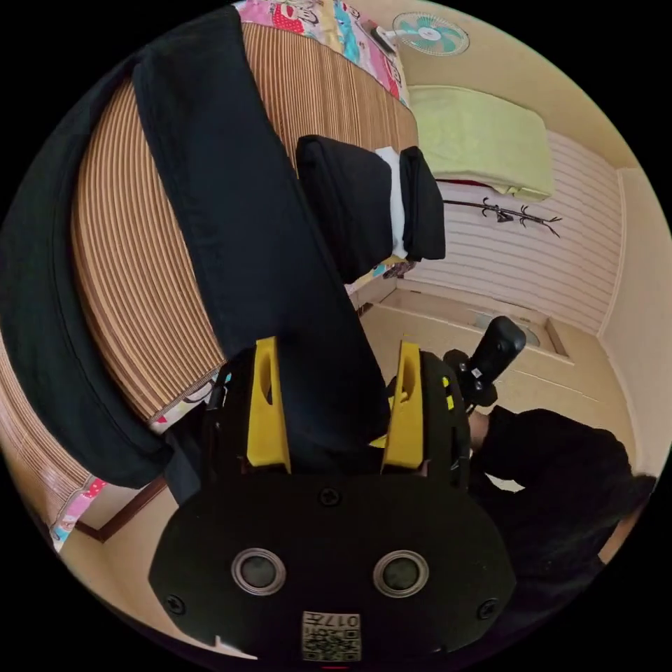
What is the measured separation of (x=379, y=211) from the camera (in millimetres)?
375

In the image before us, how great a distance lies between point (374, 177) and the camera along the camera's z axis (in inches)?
12.28

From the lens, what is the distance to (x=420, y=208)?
405mm

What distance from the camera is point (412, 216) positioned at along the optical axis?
16.65 inches
